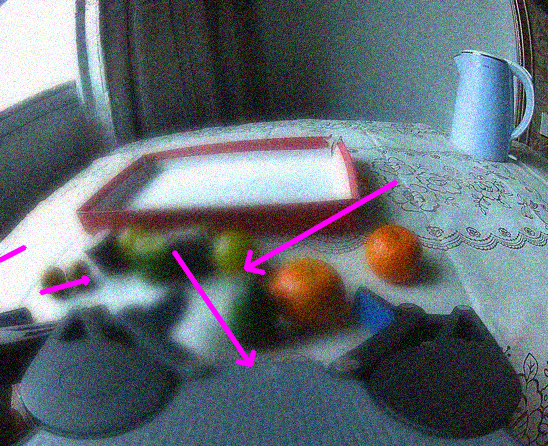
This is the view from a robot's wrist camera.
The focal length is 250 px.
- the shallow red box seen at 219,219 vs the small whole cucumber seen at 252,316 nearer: small whole cucumber
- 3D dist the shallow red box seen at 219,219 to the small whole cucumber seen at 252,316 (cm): 11.3
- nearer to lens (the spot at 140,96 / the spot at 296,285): spot at 296,285
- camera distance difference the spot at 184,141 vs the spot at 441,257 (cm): 36.0
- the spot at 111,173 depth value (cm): 45.7
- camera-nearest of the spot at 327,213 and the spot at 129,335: spot at 129,335
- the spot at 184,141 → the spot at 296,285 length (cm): 51.5
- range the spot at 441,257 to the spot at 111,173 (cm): 57.0
